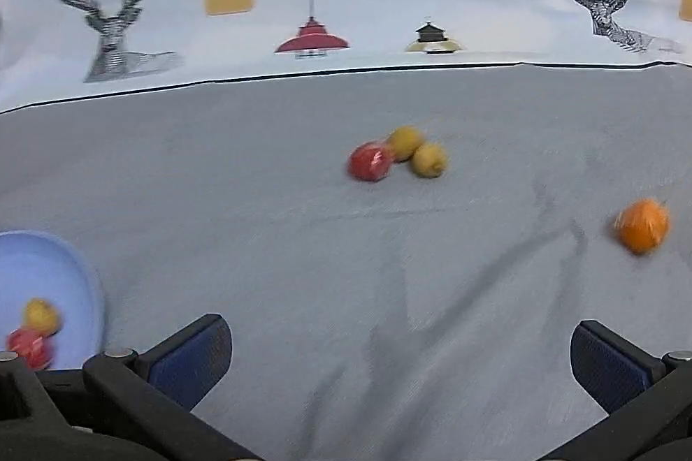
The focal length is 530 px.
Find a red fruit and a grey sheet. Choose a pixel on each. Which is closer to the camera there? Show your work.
Red fruit: pixel (370, 161), depth ≈ 40.2 cm
Grey sheet: pixel (408, 276), depth ≈ 34.0 cm
Depths: 34.0 < 40.2
Closer to the camera: grey sheet
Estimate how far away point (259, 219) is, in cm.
37.4
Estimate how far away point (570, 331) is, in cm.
30.7
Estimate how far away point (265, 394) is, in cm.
27.4
